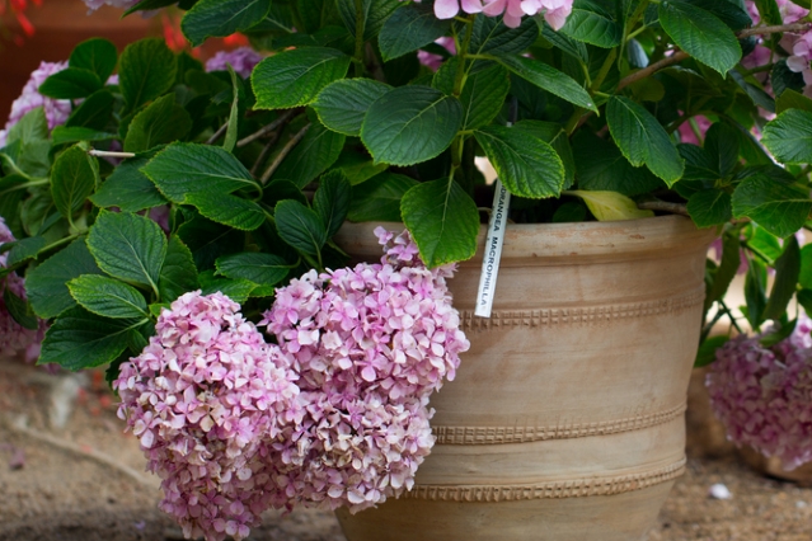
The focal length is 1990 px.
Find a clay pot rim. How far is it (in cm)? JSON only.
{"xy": [562, 239], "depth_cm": 167.2}
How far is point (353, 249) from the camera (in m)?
1.686
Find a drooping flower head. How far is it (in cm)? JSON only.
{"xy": [210, 417], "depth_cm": 151.8}
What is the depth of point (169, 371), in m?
1.528
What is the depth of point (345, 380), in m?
1.580
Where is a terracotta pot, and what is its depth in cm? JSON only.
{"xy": [545, 433], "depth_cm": 171.0}
